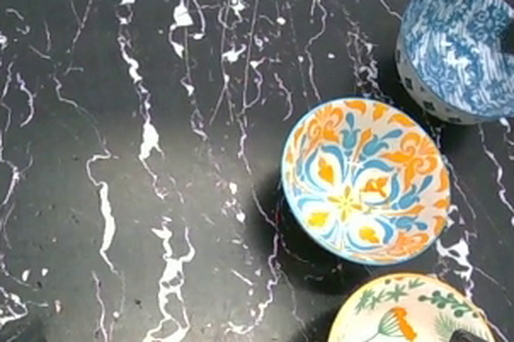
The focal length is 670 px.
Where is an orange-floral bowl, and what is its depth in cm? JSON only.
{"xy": [363, 172], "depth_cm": 49.6}
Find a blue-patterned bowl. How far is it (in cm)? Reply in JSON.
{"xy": [455, 67], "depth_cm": 55.0}
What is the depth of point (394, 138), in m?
0.479
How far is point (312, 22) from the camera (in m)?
0.540
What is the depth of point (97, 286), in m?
0.435
